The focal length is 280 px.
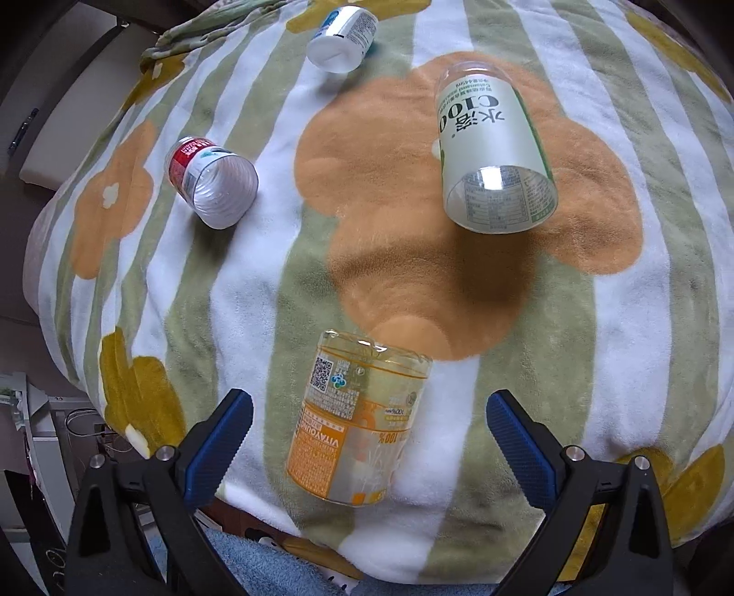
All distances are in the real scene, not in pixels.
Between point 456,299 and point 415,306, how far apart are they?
0.081 ft

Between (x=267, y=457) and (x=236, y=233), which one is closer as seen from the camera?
(x=267, y=457)

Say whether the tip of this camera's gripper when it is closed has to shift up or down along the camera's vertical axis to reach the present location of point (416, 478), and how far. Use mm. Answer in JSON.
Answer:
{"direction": "down", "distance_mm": 62}

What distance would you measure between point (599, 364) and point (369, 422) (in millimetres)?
130

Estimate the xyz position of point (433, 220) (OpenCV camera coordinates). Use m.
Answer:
(0.040, -0.057, 0.167)

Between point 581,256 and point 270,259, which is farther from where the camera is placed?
point 270,259

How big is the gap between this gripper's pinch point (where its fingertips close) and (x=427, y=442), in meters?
0.053

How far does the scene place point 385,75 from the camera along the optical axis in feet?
0.657

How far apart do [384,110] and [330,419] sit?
0.232m

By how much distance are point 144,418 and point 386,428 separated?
0.955 feet

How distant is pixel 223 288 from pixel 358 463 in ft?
0.567

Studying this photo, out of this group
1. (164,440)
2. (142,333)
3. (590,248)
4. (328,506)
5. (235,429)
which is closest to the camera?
(235,429)

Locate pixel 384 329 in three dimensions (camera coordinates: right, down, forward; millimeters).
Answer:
(9, 11, 168)

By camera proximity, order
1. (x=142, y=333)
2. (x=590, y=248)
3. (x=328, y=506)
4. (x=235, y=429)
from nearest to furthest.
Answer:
1. (x=235, y=429)
2. (x=590, y=248)
3. (x=328, y=506)
4. (x=142, y=333)

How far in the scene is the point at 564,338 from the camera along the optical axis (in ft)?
0.424

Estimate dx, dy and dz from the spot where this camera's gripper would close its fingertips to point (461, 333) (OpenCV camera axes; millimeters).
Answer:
(52, -24, 25)

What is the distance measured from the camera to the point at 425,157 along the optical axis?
17.6 centimetres

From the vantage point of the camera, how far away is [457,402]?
0.481ft

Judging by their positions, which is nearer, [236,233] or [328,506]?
[328,506]

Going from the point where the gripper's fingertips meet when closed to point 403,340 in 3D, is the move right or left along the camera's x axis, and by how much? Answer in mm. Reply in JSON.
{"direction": "right", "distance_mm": 19}

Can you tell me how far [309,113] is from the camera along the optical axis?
221mm

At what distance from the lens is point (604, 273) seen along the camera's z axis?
0.125m

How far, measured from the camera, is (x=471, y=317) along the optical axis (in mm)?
153

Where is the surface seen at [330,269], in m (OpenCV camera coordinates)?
(-0.025, -0.028, 0.184)

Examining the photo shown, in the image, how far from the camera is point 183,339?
8.60 inches

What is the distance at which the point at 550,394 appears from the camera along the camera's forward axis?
125mm

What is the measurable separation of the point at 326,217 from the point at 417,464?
0.572 ft
